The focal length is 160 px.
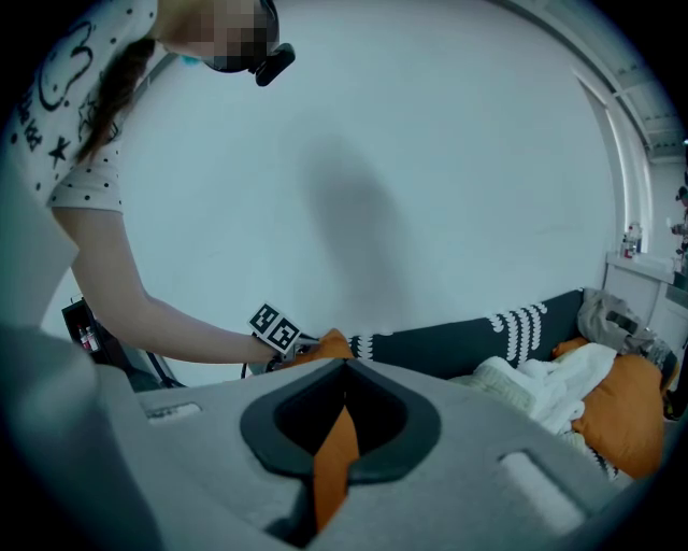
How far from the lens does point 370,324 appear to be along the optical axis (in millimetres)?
512

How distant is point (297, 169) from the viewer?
426 mm

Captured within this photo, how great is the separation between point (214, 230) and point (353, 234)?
521 mm

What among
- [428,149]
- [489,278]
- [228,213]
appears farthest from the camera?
[228,213]

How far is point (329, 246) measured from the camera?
0.471 m

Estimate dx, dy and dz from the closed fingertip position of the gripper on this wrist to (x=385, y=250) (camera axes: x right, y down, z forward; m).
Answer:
(0.119, -0.128, 0.348)

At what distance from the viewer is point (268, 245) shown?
49.0 centimetres

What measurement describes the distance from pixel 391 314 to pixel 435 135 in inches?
22.59

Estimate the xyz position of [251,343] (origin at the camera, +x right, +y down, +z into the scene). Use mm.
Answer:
(-185, 131, 274)

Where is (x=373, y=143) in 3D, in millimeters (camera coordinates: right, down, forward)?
(78, -381, 385)

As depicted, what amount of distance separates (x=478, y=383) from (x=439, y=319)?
229mm

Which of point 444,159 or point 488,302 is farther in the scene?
point 488,302

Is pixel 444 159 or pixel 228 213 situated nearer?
pixel 444 159

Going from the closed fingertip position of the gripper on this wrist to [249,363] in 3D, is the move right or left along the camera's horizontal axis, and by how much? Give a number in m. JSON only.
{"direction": "left", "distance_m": 0.187}

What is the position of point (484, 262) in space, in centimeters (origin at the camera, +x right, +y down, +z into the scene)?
(43.8, -4.5, 42.3)

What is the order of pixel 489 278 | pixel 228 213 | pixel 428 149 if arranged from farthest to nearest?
pixel 228 213 > pixel 489 278 > pixel 428 149

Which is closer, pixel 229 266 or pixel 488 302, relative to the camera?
pixel 488 302

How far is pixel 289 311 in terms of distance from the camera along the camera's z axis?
53.5cm

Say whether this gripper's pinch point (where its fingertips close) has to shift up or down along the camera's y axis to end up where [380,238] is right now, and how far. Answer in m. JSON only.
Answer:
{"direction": "up", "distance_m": 0.161}

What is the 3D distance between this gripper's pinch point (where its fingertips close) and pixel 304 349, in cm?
31.7

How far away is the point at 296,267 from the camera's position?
0.496 metres

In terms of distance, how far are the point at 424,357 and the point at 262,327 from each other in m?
0.452

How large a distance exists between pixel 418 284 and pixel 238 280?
622 mm

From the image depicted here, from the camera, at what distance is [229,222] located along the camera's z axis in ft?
1.593

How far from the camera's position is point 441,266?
17.52 inches

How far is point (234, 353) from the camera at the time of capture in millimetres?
250

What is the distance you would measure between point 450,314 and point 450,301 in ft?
0.152
